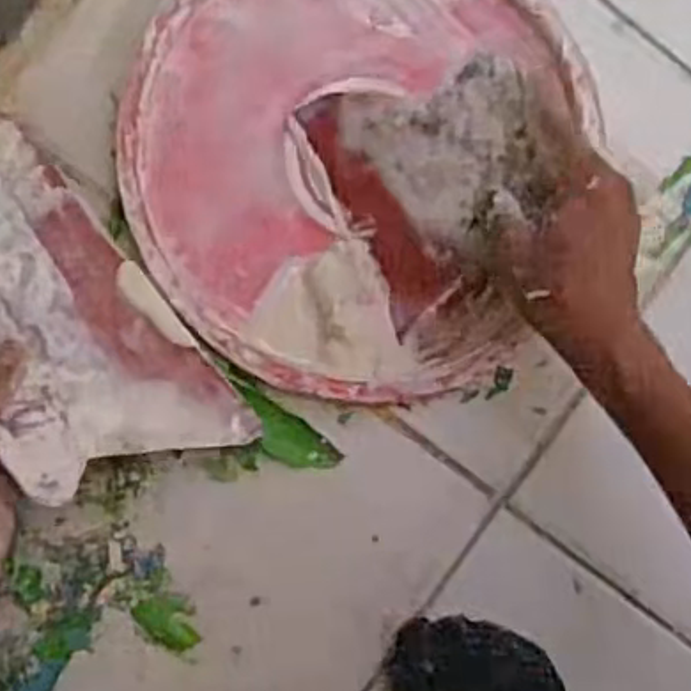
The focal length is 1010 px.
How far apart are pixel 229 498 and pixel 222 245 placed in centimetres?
15.2

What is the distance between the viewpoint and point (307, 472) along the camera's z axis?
0.609 meters

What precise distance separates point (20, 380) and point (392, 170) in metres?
0.244

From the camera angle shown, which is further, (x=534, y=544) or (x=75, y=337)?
(x=534, y=544)

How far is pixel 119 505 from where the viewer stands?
1.948ft

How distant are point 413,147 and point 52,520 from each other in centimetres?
30.4

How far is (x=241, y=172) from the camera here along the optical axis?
0.613 meters

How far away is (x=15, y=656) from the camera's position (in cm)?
57.1

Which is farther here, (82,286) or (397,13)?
(397,13)

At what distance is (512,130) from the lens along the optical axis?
1.870 ft

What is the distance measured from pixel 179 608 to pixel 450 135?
319 mm

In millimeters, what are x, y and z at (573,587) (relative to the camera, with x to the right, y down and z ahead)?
(143, 152, 622)

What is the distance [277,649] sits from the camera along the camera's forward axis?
596mm

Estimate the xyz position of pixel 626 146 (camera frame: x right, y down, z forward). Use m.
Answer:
(0.178, -0.126, 0.647)

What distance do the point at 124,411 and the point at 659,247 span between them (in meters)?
0.353

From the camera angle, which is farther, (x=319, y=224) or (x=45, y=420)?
(x=319, y=224)

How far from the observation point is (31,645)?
0.574 meters

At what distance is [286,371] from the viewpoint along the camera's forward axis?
0.597m

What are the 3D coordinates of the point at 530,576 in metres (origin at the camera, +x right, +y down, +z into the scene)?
(0.115, 0.143, 0.614)

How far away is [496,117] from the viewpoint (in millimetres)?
573

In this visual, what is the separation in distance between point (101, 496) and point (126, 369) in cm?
8.6
